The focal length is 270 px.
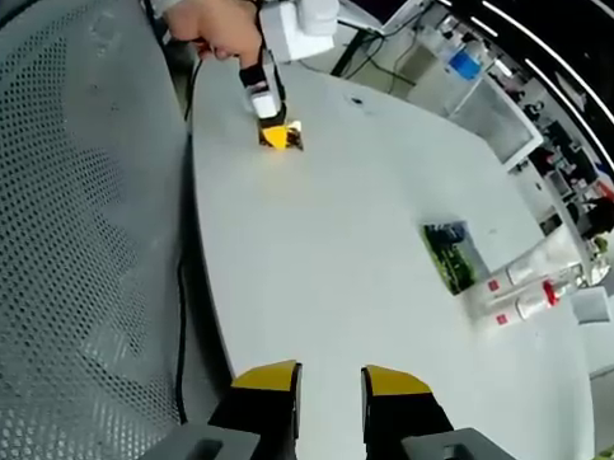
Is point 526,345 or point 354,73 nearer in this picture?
point 526,345

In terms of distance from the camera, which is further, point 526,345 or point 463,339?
point 526,345

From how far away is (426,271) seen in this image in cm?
33.4

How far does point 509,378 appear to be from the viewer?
30.0 centimetres

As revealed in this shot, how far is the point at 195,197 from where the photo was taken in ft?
0.832

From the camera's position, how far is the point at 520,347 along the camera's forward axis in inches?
13.81

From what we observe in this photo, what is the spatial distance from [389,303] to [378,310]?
2.0 centimetres

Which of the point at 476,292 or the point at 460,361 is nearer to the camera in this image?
the point at 460,361

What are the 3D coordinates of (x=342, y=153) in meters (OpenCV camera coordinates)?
(0.052, -0.116, 0.390)

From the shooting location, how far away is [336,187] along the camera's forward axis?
0.343 m

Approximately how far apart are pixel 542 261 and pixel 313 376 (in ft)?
1.093

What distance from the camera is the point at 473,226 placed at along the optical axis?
0.464 m

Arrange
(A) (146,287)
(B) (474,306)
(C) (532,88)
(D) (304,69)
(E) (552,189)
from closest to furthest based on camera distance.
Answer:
1. (A) (146,287)
2. (B) (474,306)
3. (D) (304,69)
4. (E) (552,189)
5. (C) (532,88)

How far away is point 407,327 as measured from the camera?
27.3cm

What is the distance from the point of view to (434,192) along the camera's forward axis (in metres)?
0.455

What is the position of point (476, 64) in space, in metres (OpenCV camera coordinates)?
(1.802, -1.872, 2.108)

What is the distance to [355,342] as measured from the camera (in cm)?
23.9

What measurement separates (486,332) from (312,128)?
1.369 feet

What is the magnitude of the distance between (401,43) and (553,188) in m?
2.575

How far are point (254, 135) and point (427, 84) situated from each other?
2987 millimetres

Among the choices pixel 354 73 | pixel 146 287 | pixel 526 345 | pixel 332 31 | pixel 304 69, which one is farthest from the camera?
pixel 354 73

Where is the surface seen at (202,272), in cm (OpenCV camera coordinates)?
(-9.6, 3.8, 23.2)

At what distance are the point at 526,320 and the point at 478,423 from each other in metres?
0.301
